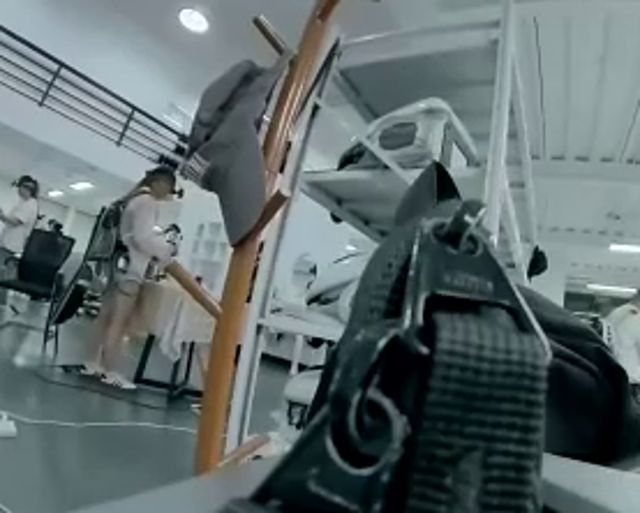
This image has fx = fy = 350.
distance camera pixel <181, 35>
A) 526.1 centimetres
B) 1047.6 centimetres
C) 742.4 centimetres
A
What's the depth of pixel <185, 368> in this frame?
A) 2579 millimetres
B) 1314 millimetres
A
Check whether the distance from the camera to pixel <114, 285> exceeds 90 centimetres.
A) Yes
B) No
A
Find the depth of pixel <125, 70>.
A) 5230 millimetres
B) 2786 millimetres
A
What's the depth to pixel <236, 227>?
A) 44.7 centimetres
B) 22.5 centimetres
A
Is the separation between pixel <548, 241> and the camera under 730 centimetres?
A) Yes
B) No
A
